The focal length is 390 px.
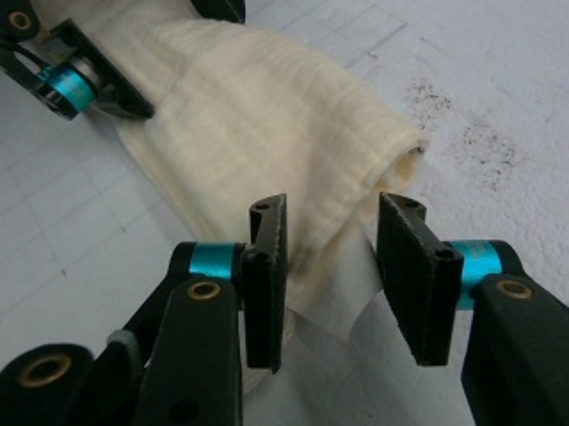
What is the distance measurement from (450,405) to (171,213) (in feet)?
0.34

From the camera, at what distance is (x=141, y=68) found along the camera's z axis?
152 mm

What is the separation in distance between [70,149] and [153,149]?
4.7 centimetres

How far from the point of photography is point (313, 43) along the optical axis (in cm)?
16.8

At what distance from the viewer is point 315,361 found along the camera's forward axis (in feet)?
0.35

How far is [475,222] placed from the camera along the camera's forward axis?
11.8cm

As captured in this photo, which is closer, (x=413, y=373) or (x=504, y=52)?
(x=413, y=373)

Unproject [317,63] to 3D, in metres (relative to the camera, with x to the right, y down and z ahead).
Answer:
(0.012, -0.052, 0.134)

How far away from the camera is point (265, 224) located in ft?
0.27

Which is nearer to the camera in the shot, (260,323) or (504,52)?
(260,323)

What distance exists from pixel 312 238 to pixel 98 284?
0.245 ft

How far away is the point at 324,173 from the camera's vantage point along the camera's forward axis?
108mm

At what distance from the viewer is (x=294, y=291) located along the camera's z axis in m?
0.10

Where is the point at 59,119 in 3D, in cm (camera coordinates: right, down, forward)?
(-9.7, -4.0, 16.8)

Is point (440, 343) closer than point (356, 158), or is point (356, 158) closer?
point (440, 343)

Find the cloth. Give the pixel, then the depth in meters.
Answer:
(272,144), 0.121 meters

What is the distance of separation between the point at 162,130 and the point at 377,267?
0.280 feet

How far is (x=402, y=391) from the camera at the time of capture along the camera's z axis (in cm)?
9.9
